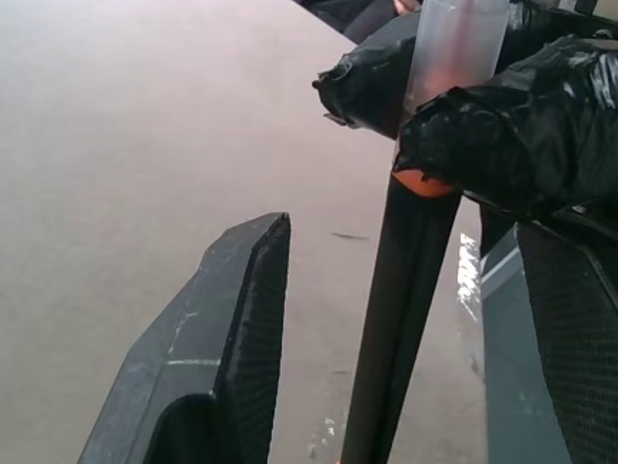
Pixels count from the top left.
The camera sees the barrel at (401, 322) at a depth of 102 mm.
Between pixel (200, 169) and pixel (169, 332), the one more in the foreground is pixel (169, 332).
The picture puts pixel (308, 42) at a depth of 531 mm.
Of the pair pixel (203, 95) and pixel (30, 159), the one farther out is pixel (203, 95).
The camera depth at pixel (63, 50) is 323 mm.
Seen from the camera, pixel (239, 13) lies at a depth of 495 mm.
